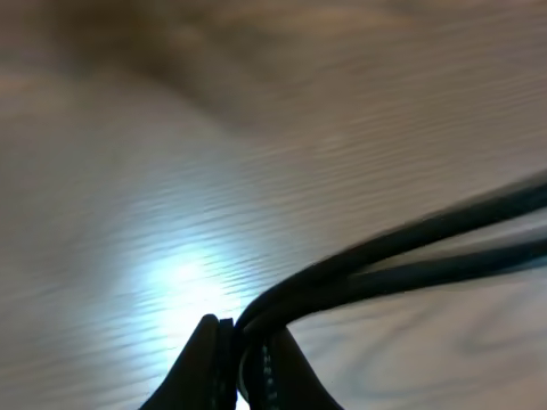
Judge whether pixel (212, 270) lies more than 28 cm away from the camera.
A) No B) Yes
A
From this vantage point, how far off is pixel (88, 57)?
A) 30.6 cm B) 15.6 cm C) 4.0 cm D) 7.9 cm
B
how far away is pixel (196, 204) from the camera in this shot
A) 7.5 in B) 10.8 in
A
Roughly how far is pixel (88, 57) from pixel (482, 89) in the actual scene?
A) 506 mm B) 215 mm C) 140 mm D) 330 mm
B
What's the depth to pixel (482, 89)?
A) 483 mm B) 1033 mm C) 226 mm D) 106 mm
C
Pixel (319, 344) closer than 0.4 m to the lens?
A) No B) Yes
B
